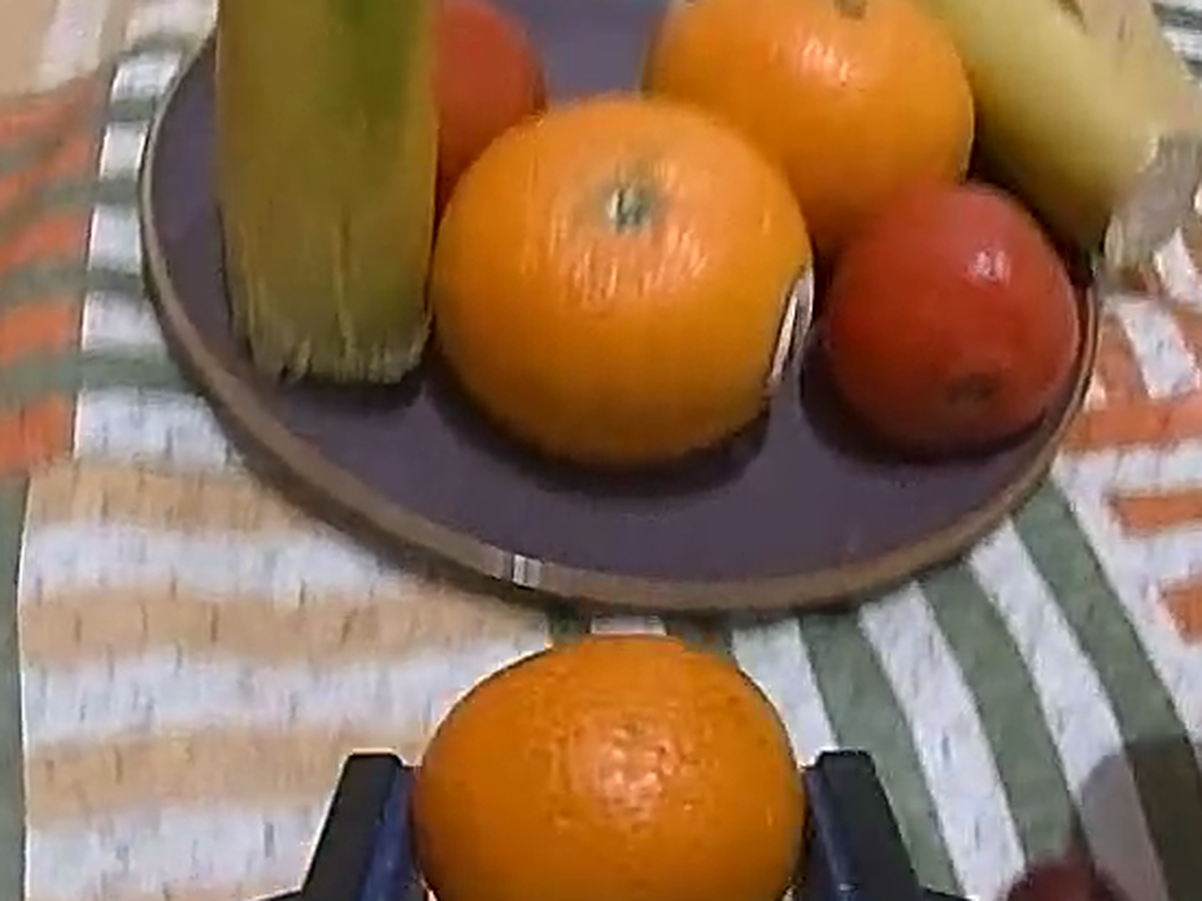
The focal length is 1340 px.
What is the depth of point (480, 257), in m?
0.21
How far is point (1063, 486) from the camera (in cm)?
24.6
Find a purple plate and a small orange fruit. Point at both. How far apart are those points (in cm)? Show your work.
Purple plate: at (802, 516), depth ~ 23.2 cm
Small orange fruit: at (608, 812), depth ~ 10.3 cm
Difference in the image plane ~ 3.7 cm
Depth difference = 23.2 - 10.3 = 12.9 cm
Total distance = sqrt(difference in the image plane**2 + depth difference**2) = sqrt(3.7**2 + 12.9**2) = 13.4 cm
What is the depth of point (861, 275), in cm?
23.1
